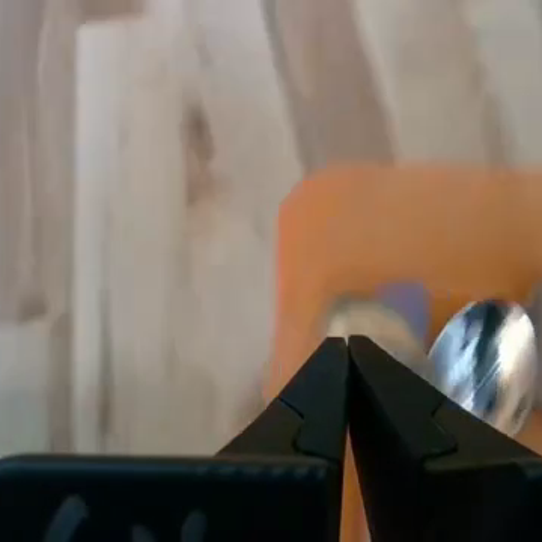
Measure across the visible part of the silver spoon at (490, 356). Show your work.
True size ≈ 3.3 cm
Endpoints: (445, 328), (534, 383)
Size in the image = sqrt((534 - 445)^2 + (383 - 328)^2) = 105 px
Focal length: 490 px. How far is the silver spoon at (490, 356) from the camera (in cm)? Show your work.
Distance from the camera = focal length * true size / size in the image = 490 * 3.3 / 105 = 15.4 cm
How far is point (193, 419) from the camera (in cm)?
16.3
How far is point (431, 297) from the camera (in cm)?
17.8
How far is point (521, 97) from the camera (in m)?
0.211
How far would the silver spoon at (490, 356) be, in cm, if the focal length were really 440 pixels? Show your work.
Distance from the camera = focal length * true size / size in the image = 440 * 3.3 / 105 = 13.8 cm
